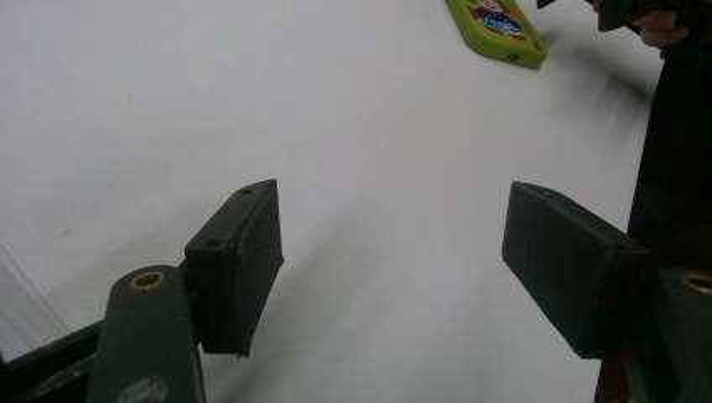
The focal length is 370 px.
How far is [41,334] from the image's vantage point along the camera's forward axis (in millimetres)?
101

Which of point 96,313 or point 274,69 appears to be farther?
point 274,69

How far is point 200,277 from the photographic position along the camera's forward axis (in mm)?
68

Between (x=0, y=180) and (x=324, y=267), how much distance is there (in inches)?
4.55

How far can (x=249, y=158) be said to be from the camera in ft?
0.533

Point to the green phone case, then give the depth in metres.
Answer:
(497,26), 0.305 metres

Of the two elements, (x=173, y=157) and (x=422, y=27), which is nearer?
(x=173, y=157)

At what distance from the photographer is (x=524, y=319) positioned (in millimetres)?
164

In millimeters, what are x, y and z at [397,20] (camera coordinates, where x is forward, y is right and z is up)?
(279, 31, 139)

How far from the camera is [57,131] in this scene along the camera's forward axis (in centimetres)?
14.0

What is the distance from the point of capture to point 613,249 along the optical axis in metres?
0.068

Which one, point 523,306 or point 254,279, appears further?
point 523,306

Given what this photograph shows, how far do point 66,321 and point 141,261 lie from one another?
26 millimetres

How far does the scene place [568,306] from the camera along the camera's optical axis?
7.9cm

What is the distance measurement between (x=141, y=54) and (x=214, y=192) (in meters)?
0.088

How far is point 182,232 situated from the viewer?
0.438 feet

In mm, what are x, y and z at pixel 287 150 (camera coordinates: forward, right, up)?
(172, -32, 24)

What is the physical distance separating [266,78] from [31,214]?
0.391ft
